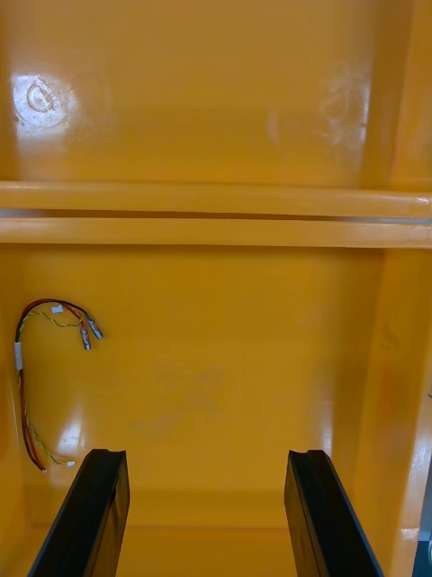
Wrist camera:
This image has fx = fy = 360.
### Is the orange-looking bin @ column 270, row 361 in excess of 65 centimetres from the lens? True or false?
false

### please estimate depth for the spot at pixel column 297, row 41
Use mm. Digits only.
239

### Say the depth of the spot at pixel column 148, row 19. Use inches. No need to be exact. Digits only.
9

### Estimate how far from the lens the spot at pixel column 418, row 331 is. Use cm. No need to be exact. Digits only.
23

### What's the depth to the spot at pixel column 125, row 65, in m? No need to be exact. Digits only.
0.24

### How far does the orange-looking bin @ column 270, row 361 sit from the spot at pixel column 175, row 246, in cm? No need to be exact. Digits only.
12

